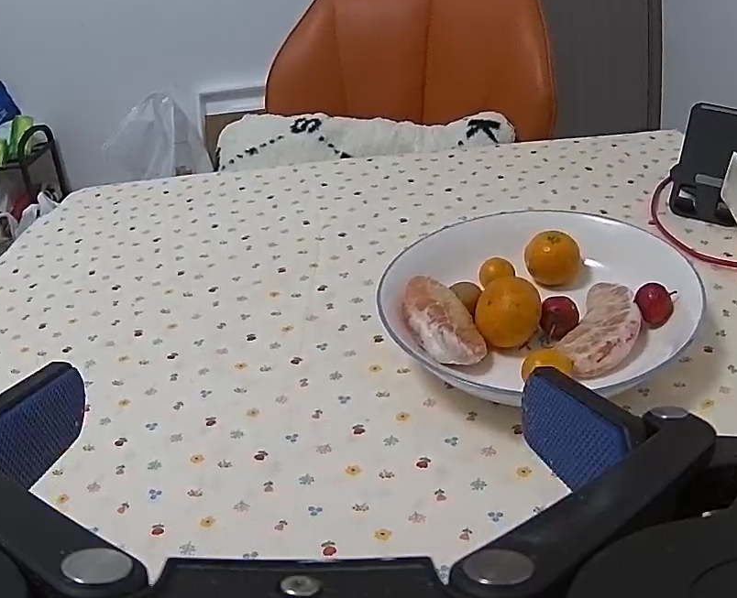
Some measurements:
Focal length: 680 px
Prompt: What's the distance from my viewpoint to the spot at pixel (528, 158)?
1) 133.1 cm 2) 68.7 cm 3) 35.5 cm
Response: 2

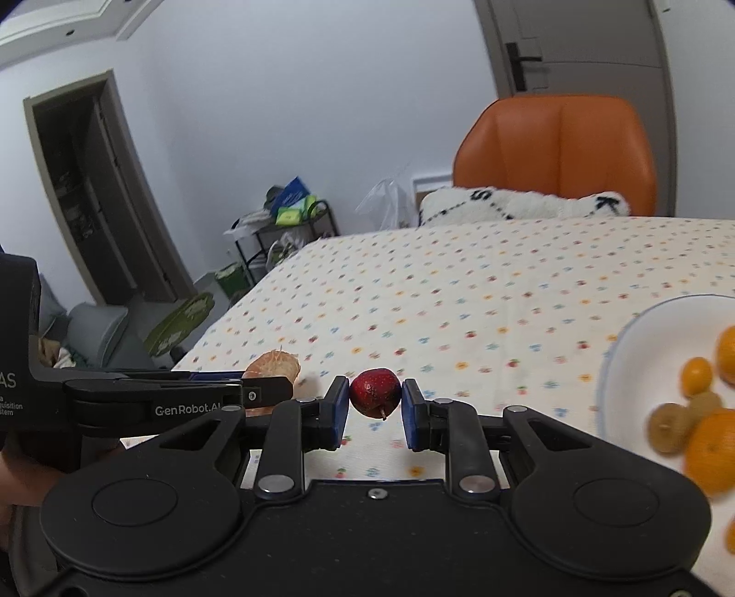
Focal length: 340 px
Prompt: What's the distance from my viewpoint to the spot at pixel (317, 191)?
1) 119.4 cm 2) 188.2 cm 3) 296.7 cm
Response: 2

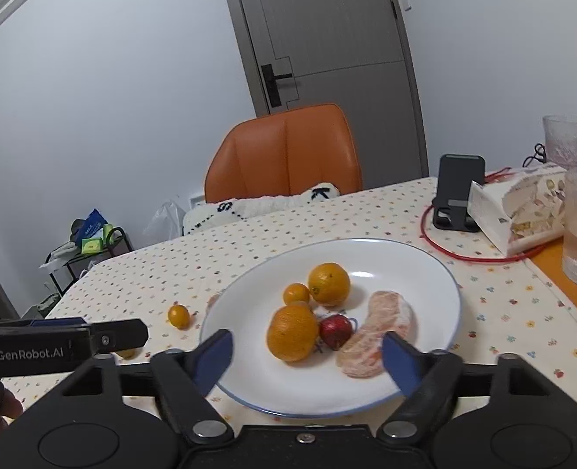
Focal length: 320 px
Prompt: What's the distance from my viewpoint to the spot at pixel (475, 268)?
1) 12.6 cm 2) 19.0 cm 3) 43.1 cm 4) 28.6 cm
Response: 4

